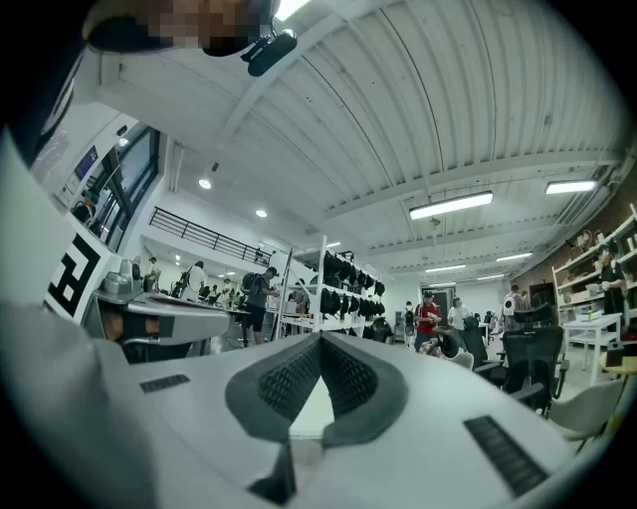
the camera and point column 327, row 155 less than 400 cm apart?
yes

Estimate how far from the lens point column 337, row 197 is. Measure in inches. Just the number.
93.4

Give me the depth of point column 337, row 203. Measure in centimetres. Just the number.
250.4

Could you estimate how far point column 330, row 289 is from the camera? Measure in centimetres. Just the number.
163.3

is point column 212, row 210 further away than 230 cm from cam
yes

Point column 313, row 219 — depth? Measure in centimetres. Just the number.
267.9

